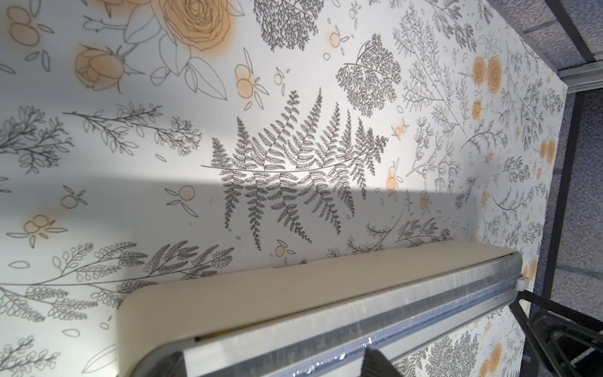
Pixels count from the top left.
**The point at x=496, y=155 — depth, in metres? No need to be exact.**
0.39

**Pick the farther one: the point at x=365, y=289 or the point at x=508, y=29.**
point at x=508, y=29

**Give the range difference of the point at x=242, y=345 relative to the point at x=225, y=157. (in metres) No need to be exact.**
-0.05

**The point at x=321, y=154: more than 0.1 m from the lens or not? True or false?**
true

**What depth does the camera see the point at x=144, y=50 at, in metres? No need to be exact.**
0.13

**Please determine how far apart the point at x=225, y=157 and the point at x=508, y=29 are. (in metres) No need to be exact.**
0.41

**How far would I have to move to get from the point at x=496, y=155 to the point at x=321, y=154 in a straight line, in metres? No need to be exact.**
0.30

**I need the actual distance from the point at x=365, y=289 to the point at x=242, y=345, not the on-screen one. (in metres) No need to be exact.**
0.08

